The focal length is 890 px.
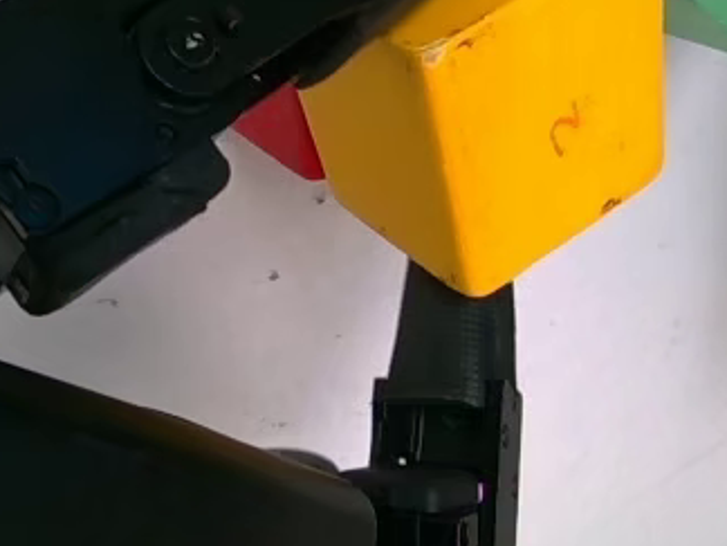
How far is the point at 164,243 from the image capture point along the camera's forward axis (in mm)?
226

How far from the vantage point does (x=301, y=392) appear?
282 mm

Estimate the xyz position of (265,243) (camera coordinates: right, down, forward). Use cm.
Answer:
(-2.8, -0.8, 24.5)

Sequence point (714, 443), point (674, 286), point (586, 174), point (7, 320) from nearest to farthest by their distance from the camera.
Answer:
1. point (586, 174)
2. point (7, 320)
3. point (674, 286)
4. point (714, 443)

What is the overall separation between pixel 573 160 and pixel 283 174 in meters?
0.105

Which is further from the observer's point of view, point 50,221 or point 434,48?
point 434,48

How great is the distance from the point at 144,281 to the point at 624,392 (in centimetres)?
25.4

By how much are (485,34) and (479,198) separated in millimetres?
26

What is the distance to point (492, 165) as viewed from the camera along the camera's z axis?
13.9 centimetres

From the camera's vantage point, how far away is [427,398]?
5.72 inches

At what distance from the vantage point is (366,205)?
0.541 ft

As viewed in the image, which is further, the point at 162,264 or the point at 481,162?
the point at 162,264

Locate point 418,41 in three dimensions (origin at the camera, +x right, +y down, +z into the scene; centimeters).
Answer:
(0.8, -3.2, 12.5)

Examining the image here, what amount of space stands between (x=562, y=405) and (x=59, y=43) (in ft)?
1.073

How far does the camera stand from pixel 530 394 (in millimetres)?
360

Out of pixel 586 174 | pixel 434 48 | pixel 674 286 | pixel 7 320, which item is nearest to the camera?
pixel 434 48

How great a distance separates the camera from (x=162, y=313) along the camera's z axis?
0.235 metres

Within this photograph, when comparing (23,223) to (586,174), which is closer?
(23,223)

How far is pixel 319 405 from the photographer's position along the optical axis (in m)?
0.290

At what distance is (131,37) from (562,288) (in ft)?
0.895

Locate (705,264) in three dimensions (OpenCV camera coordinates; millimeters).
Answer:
(147, -4, 393)

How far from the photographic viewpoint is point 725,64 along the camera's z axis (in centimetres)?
33.2

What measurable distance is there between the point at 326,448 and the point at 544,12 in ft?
0.655
